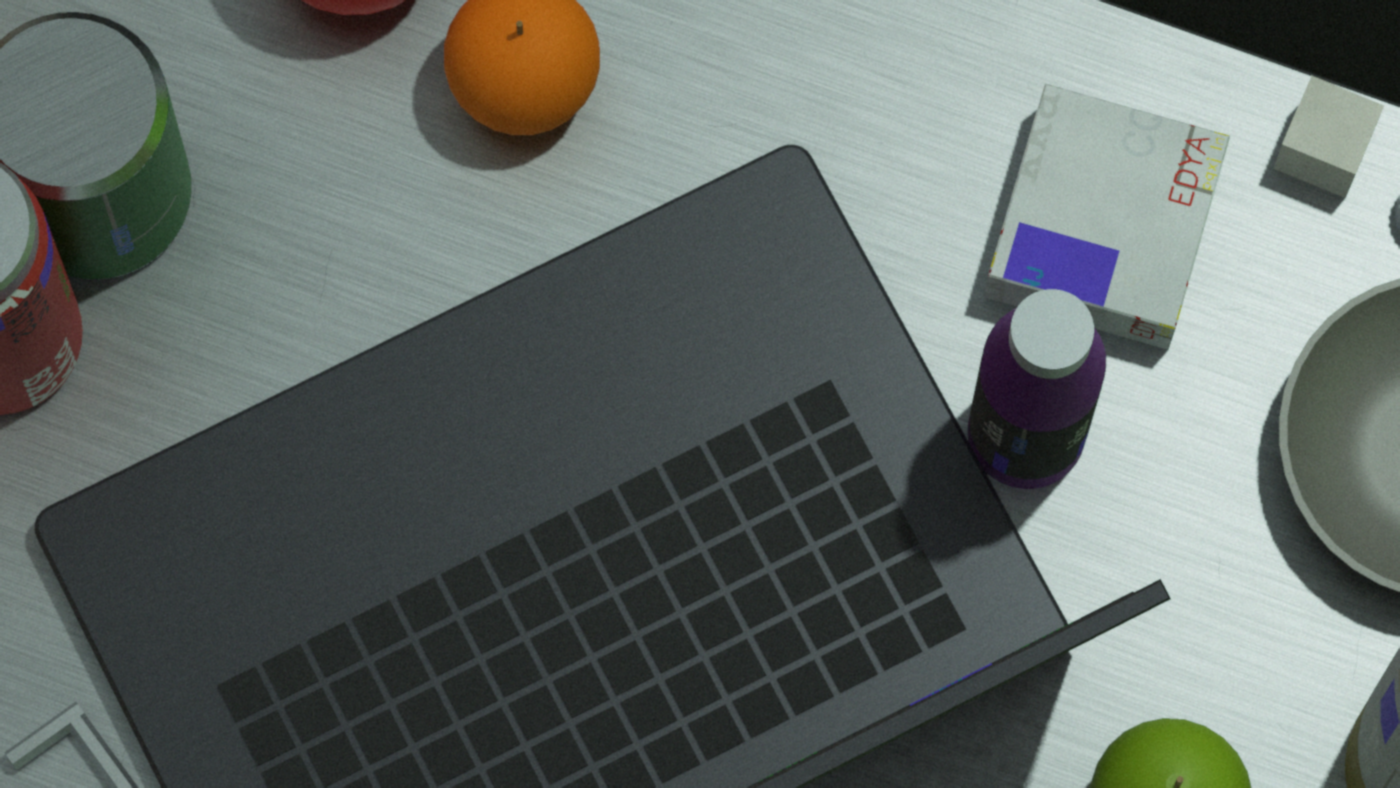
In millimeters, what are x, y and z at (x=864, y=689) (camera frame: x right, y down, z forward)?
(62, 112, 2012)

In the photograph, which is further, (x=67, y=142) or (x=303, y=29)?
(x=303, y=29)

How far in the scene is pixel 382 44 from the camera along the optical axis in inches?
82.40

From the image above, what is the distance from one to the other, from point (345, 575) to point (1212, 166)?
1.214ft

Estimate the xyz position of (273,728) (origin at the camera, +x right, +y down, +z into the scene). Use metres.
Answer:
(-0.161, 0.127, 2.005)

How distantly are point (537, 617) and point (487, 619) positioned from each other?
19mm

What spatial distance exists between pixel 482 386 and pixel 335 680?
0.13 metres

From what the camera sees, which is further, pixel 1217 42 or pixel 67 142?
pixel 1217 42

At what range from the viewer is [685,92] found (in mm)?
2088

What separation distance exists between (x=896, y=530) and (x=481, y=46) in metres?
0.24

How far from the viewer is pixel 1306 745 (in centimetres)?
201.9

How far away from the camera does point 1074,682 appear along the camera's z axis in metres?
2.02

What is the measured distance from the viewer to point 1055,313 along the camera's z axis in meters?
1.92

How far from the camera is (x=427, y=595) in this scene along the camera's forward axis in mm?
2020

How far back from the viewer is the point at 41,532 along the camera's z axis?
202.6 cm

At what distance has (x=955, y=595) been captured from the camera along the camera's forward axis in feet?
6.63
